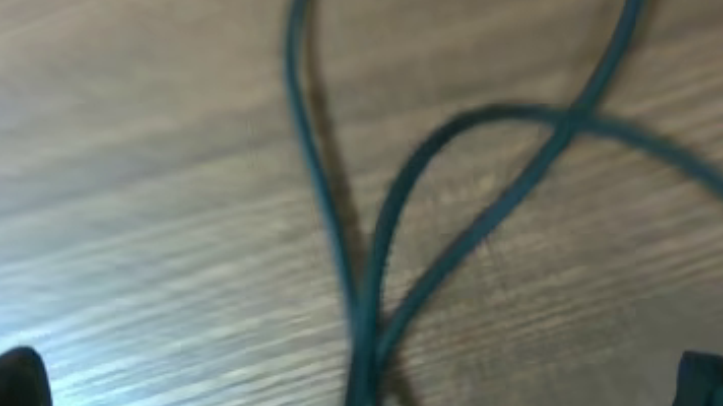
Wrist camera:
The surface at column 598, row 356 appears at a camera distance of 14.8 cm.
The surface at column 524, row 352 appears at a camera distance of 15.1 cm.
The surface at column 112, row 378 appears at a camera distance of 16.9 cm.
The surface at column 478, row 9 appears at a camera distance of 17.1 cm.
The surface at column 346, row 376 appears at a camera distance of 15.8 cm.
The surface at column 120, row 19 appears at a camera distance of 19.3 cm.
